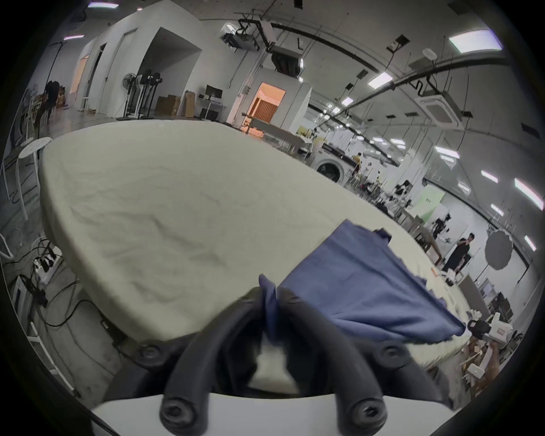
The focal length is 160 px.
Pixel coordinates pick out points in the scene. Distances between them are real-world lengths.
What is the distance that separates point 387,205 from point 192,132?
5620mm

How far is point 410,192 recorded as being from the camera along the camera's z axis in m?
5.555

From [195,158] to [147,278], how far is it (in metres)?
0.337

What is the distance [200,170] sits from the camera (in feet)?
1.062

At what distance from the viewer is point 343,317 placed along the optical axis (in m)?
0.134

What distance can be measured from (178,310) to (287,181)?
19.59 inches

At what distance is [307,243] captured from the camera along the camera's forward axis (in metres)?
0.289

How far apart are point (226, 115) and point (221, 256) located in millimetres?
6966

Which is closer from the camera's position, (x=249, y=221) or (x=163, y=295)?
(x=163, y=295)

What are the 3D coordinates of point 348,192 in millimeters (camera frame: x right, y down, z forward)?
(537, -187, 1062)

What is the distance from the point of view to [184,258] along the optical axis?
15.4cm

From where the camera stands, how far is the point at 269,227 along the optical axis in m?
0.274

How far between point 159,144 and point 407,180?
598.8 centimetres

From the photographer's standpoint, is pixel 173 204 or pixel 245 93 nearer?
pixel 173 204

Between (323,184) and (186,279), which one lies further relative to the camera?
(323,184)

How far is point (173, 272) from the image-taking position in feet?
0.444

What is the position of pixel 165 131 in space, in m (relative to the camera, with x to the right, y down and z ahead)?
(-0.382, -0.309, 0.435)

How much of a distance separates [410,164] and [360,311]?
8127mm

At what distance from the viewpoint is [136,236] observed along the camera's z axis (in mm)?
139

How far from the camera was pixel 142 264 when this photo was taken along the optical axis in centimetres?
12.1

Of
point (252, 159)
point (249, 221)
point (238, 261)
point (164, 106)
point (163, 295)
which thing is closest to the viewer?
point (163, 295)

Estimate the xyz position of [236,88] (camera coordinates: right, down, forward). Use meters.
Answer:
(-1.437, -5.114, 4.899)

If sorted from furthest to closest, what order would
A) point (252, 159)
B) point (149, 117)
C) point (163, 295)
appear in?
1. point (149, 117)
2. point (252, 159)
3. point (163, 295)
